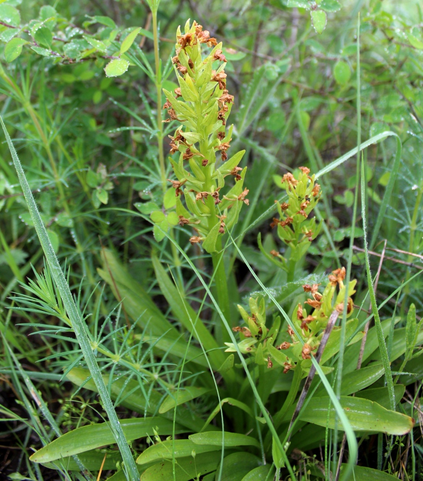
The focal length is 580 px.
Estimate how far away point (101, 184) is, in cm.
41.4
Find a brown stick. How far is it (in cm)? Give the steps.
Pixel: (313, 367)
Opposite edges: (288, 440), (335, 309)
Size in pixels = √((335 − 288)² + (440 − 309)²) = 139 px
Physical size ≈ 6.7 cm
Distance from the camera = focal length × physical size ÷ size in pixels = 580 × 6.7 ÷ 139 = 28.0 cm
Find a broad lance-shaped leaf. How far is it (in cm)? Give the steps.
Pixel: (101, 437)
Opposite edges: (31, 456), (185, 428)
Size in pixels = √((185 − 31)² + (456 − 428)²) = 157 px
Physical size ≈ 8.7 cm
Distance from the camera = focal length × physical size ÷ size in pixels = 580 × 8.7 ÷ 157 = 32.1 cm
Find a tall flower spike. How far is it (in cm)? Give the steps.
Pixel: (204, 137)
Opposite edges: (194, 22), (212, 251)
Size in pixels = √((212 − 194)² + (251 − 22)²) = 230 px
Physical size ≈ 12.0 cm
Distance from the camera = focal length × physical size ÷ size in pixels = 580 × 12.0 ÷ 230 = 30.3 cm
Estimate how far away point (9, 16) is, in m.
0.37
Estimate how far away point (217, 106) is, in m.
0.29
